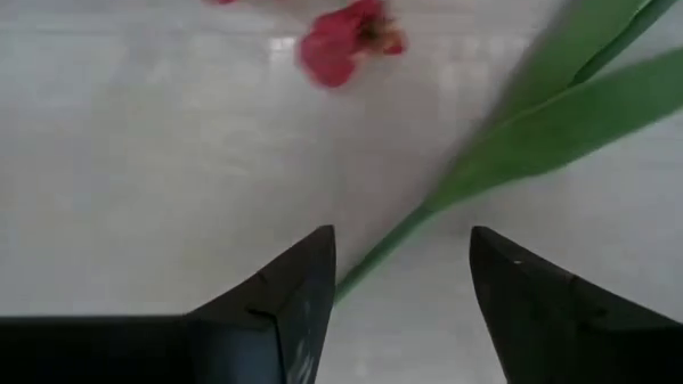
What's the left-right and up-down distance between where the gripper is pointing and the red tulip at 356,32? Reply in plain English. Roughly 0.6 inches to the left and 2.3 inches up.
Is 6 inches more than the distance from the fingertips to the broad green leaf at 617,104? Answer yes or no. yes
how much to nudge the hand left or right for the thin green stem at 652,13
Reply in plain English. Estimate: 2.7 inches to the right.
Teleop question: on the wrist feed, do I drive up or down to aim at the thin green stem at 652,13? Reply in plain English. It's up.
